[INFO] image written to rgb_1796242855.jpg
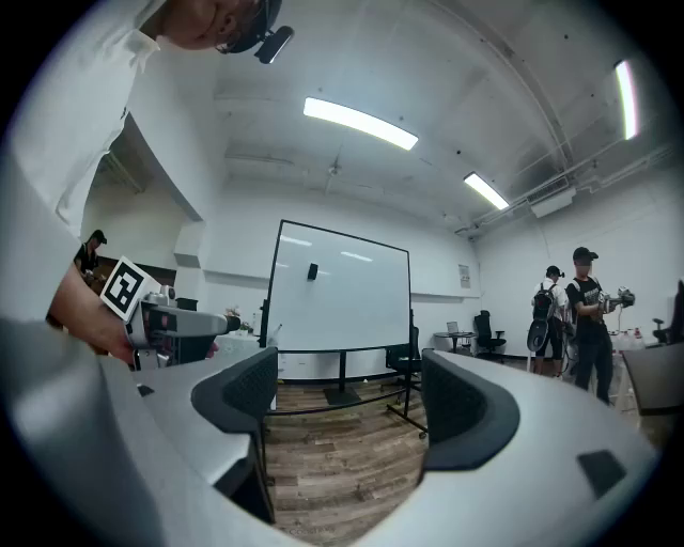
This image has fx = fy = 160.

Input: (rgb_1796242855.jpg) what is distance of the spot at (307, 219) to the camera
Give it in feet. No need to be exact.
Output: 9
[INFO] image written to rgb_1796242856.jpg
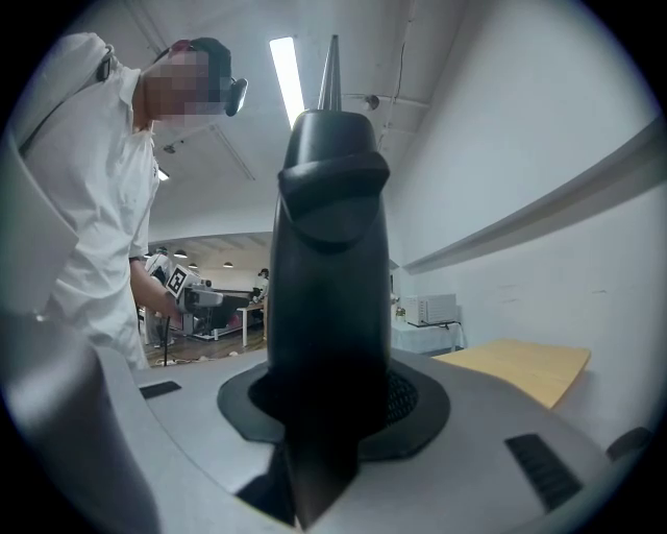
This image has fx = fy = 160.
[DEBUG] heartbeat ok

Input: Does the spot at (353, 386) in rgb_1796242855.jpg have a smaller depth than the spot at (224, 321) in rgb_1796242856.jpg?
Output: No.
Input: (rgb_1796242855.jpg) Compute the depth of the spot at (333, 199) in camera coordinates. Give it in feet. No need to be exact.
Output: 9
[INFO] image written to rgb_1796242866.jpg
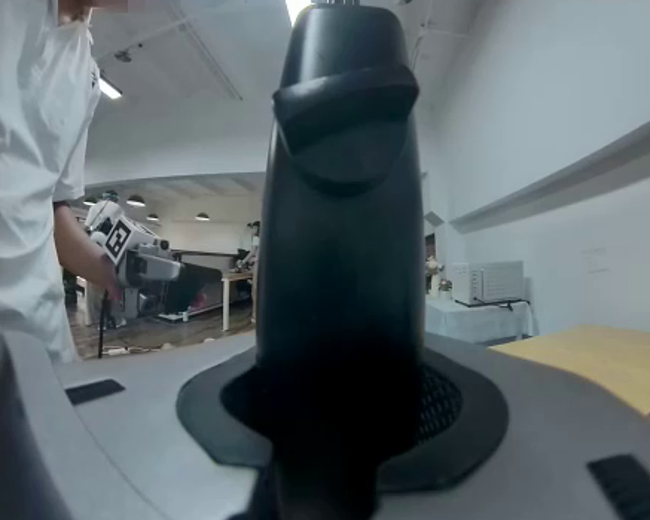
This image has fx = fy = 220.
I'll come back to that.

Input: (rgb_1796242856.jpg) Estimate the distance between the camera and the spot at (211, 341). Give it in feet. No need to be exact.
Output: 9
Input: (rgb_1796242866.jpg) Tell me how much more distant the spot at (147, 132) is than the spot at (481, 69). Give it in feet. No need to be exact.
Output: 6
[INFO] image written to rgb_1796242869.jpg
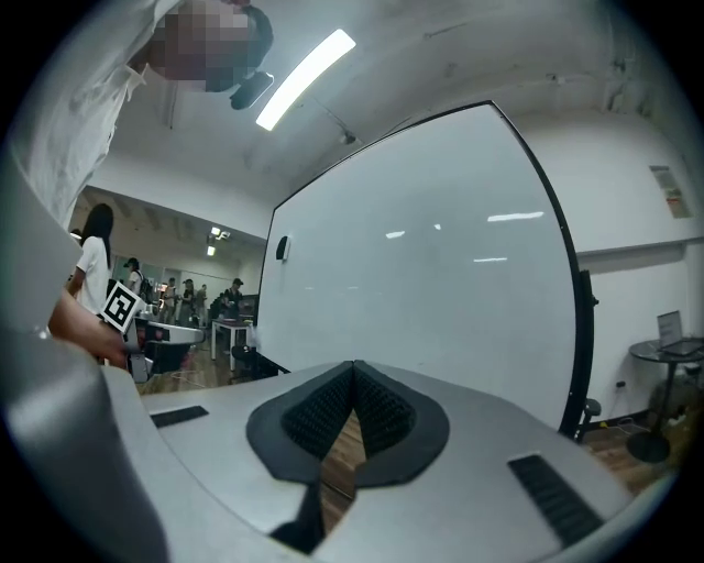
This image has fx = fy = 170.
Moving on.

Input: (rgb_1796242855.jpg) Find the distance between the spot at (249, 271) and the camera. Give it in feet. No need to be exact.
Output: 7
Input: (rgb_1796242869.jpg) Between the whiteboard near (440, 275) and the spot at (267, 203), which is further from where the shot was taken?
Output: spot at (267, 203)
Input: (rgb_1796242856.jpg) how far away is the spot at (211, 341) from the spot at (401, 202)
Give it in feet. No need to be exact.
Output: 16
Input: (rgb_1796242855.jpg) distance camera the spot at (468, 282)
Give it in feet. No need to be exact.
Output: 12
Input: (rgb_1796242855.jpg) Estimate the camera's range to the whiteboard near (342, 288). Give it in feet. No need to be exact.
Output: 4
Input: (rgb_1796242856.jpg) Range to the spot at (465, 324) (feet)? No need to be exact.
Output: 4
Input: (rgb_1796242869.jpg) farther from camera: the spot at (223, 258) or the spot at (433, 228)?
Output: spot at (223, 258)
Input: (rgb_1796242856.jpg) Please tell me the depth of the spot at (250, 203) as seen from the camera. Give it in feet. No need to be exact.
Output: 10
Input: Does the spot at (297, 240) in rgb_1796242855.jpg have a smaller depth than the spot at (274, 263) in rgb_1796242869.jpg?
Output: No.
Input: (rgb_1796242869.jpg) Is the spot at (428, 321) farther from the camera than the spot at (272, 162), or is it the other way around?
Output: spot at (272, 162)
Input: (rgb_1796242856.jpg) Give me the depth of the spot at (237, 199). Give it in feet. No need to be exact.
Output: 10
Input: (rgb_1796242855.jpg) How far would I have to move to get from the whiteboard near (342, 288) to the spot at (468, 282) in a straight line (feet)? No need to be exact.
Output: 13
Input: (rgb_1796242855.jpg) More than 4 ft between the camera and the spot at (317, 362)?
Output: Yes.
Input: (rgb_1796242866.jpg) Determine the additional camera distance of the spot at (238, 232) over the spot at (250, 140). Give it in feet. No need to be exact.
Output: 8
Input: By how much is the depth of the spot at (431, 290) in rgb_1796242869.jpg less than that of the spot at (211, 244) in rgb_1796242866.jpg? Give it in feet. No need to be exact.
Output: 17
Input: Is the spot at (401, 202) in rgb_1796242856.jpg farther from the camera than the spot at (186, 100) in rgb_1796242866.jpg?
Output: No.
